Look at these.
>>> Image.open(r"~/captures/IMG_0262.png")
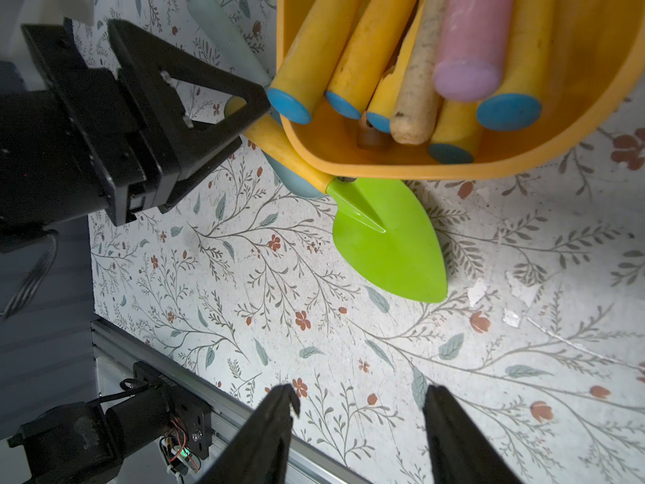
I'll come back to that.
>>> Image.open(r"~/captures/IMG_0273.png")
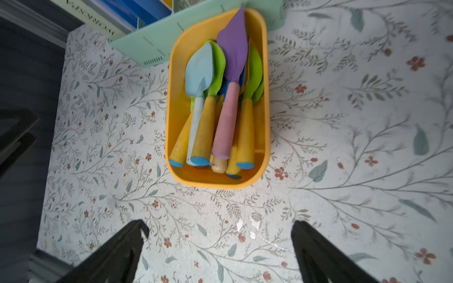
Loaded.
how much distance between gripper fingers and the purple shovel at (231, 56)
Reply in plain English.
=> Distance from the fingertips to the purple shovel at (231, 56): 23.7 cm.
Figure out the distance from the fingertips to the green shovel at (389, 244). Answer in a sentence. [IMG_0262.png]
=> Measured from the fingertips, the green shovel at (389, 244) is 12.4 cm away.
